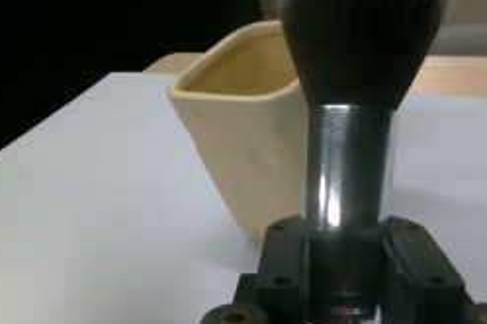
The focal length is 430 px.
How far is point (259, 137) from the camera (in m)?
0.193
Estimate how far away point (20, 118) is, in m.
1.027
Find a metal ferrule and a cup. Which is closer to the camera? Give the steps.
Metal ferrule: pixel (349, 178), depth: about 7.9 cm
Cup: pixel (233, 114), depth: about 19.0 cm
Comparison: 7.9 < 19.0
Answer: metal ferrule
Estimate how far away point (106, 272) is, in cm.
29.6
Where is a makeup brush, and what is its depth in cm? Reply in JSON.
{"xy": [360, 36], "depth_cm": 7.1}
